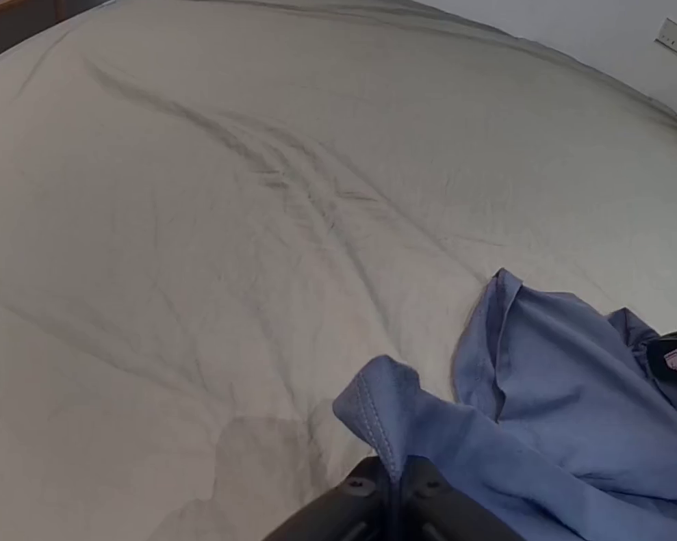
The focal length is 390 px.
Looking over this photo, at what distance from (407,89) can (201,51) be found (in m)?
0.334

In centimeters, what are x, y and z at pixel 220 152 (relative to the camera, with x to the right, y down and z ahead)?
(-11.8, -11.5, 36.3)

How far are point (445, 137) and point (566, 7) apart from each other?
38.16 inches

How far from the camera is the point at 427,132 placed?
44.2cm

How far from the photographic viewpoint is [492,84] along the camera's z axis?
613mm

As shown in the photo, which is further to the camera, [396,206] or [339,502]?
[396,206]

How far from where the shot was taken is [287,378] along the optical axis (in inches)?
8.83

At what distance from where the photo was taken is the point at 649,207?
435 millimetres

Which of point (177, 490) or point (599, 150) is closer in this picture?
point (177, 490)

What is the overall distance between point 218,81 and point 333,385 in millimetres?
436

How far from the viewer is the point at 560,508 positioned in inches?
6.04

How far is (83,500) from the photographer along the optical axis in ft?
0.521

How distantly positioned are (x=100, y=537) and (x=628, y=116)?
1118 millimetres

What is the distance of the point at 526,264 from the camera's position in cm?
31.4

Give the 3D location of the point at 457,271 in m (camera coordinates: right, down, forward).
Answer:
(0.094, 0.000, 0.298)

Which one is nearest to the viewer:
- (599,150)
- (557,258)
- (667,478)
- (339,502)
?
(339,502)

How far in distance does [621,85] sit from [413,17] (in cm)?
72.5

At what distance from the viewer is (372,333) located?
9.90 inches

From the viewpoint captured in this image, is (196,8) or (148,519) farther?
(196,8)

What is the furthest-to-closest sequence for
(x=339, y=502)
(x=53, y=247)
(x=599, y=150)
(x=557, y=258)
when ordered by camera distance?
(x=599, y=150) > (x=557, y=258) > (x=53, y=247) > (x=339, y=502)

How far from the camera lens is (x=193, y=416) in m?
0.202

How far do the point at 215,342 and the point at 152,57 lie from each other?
53.2 cm

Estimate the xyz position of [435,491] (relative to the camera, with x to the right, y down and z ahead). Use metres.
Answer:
(0.022, 0.053, 0.081)
